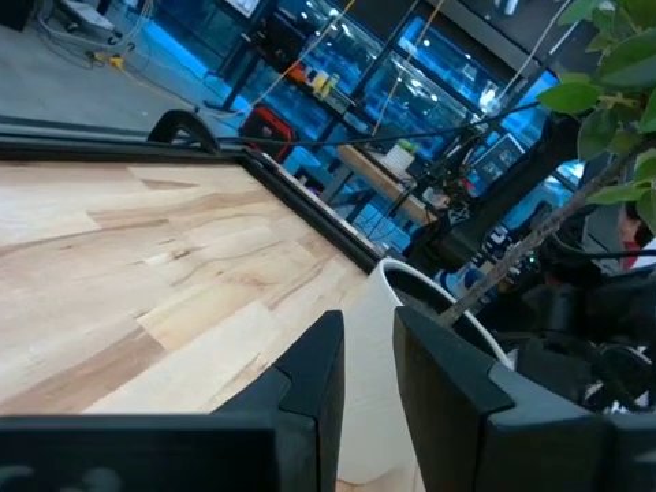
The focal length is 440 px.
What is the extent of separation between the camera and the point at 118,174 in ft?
1.597

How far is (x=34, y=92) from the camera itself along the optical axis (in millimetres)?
2359

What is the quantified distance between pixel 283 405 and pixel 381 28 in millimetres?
3947

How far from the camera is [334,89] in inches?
143.75

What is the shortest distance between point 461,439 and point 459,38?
3.922m

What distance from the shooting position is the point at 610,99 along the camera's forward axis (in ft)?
0.817

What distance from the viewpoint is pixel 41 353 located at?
0.848ft

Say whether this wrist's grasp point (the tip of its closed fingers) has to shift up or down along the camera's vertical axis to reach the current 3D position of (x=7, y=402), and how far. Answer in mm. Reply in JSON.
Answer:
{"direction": "down", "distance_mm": 61}

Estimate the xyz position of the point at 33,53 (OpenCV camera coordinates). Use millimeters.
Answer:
(-1844, -1203, 2749)

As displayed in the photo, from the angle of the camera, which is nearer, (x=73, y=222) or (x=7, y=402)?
(x=7, y=402)

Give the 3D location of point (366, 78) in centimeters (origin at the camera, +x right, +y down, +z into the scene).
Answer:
(32.3, -138.3, 366.5)

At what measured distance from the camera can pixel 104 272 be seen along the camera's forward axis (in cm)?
34.8

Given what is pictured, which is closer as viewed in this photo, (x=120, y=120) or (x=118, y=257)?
(x=118, y=257)

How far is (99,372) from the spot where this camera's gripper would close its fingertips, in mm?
231

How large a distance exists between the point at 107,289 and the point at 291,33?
3.781m

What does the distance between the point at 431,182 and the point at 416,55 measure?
1904 millimetres

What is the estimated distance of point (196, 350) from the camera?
0.344m

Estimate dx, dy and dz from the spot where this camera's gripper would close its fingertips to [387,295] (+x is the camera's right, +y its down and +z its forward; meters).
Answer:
(0.030, 0.013, 0.184)

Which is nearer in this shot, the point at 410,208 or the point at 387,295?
the point at 387,295

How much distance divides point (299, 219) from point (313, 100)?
125.46 inches

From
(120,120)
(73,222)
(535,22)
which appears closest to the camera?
(73,222)

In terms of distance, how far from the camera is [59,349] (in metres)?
0.269

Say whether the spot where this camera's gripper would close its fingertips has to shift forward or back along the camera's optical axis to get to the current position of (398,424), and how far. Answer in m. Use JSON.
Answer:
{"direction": "forward", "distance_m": 0.190}

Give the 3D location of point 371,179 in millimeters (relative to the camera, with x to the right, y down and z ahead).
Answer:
(210, -322, 2160)

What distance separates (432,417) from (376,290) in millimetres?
227

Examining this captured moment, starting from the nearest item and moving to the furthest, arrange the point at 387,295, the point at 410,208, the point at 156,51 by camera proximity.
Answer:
the point at 387,295 → the point at 410,208 → the point at 156,51

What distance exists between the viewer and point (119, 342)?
0.302 meters
